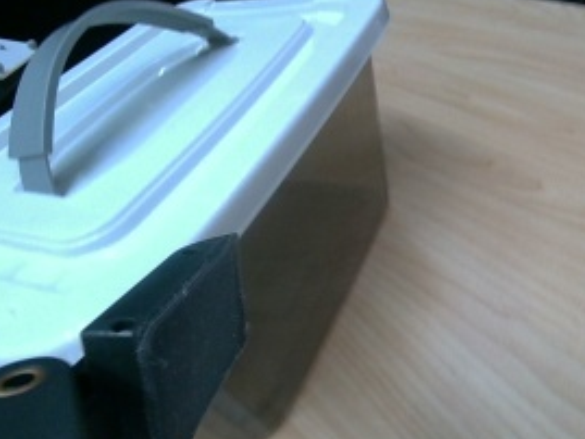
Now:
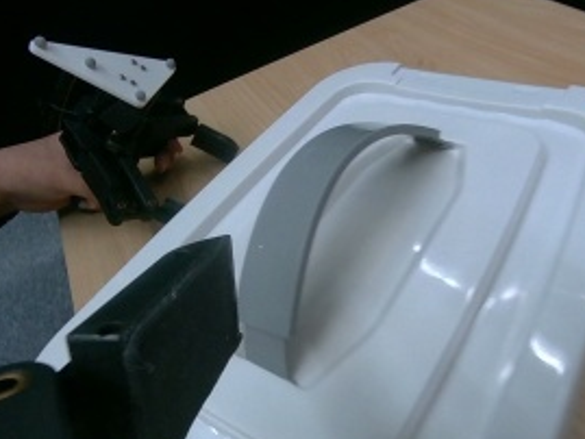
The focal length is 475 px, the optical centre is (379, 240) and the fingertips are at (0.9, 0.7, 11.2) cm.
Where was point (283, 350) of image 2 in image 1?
[44, 167]
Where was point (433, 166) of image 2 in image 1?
[214, 52]
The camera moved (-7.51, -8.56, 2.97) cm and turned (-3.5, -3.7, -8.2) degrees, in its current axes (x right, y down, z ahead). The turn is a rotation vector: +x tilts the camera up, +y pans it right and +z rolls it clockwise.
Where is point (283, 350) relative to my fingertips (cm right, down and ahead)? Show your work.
In image 1: (44, 167)
Lens distortion: small
Without the rotation = (44, 167) rotated by (3.5, 3.7, 8.2) degrees = (99, 97)
Parallax in y = 97 - 350 = -253 px
Pixels from centre = 97 - 240 = -143 px
Depth = (focal length * move down - pixels from centre * move ahead) / parallax = (475 * (-8.56) - (-143) * 2.97) / (-253) = (-4066 - (-424.71)) / (-253) = -3641.29 / (-253) = 14.4 cm
Right of the camera = (x - centre x) * depth / focal length = (283 - 379) * 14.4 / 475 = -2.9 cm
Down from the camera = (y - centre y) * depth / focal length = (350 - 240) * 14.4 / 475 = 3.3 cm
Offset = (right, down, depth) - fingertips = (-2.9, 3.3, 14.4) - (0.9, 0.7, 11.2) = (-3.8, 2.6, 3.2) cm
Between the fingers? no
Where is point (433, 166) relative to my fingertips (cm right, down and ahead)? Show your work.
In image 1: (214, 52)
Lens distortion: small
Without the rotation = (214, 52) rotated by (3.5, 3.7, 8.2) degrees = (274, 2)
Parallax in y = 2 - 166 = -164 px
Pixels from centre = 2 - 240 = -238 px
Depth = (focal length * move down - pixels from centre * move ahead) / parallax = (475 * (-8.56) - (-238) * 2.97) / (-164) = (-4066 - (-706.86)) / (-164) = -3359.14 / (-164) = 20.5 cm
Right of the camera = (x - centre x) * depth / focal length = (433 - 379) * 20.5 / 475 = 2.3 cm
Down from the camera = (y - centre y) * depth / focal length = (166 - 240) * 20.5 / 475 = -3.2 cm
Offset = (right, down, depth) - fingertips = (2.3, -3.2, 20.5) - (0.9, 0.7, 11.2) = (1.4, -3.9, 9.3) cm
Between the fingers? no
